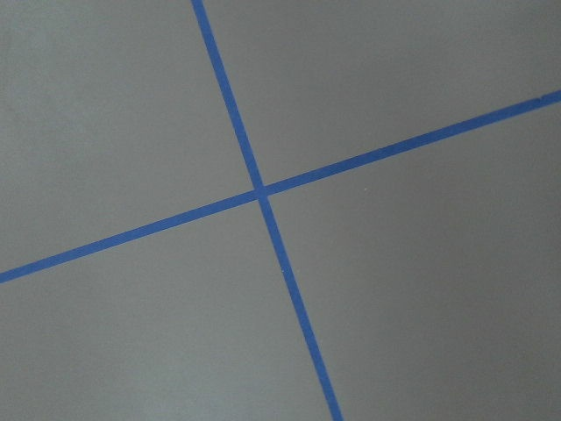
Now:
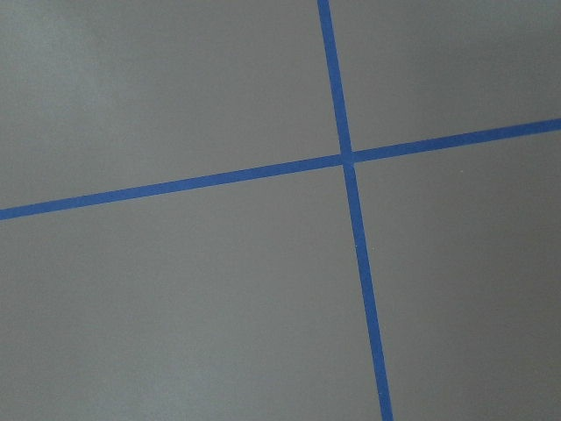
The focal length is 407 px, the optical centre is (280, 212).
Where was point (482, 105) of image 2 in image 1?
[374, 125]
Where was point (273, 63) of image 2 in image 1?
[179, 116]
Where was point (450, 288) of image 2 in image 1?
[372, 296]
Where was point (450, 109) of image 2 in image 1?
[346, 133]
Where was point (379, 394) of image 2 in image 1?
[326, 401]
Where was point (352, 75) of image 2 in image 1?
[252, 116]
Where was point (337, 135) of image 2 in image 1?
[247, 173]
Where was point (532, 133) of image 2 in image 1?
[424, 144]
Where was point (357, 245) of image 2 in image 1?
[283, 270]
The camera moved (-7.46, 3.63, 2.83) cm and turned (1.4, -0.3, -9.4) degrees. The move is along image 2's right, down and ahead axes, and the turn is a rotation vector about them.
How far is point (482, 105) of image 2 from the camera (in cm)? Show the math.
Match in image 1: (374, 125)
Lens distortion: small
Corrected for the turn = (374, 125) rotated by (-1.4, 0.3, 9.4) degrees = (388, 152)
Shift in x = 388 - 482 = -94 px
Pixels from centre = 388 - 280 = 108 px
Depth = (focal length × move right - pixels from centre × move ahead) / shift = (407 × (-7.46) - 108 × 2.83) / (-94) = (-3036.22 - 305.64) / (-94) = -3341.86 / (-94) = 35.6 cm
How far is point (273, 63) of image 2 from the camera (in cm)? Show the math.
Match in image 1: (179, 116)
Lens distortion: small
Corrected for the turn = (179, 116) rotated by (-1.4, 0.3, 9.4) degrees = (198, 112)
Shift in x = 198 - 273 = -75 px
Pixels from centre = 198 - 280 = -82 px
Depth = (focal length × move right - pixels from centre × move ahead) / shift = (407 × (-7.46) - (-82) × 2.83) / (-75) = (-3036.22 - (-232.06)) / (-75) = -2804.16 / (-75) = 37.4 cm
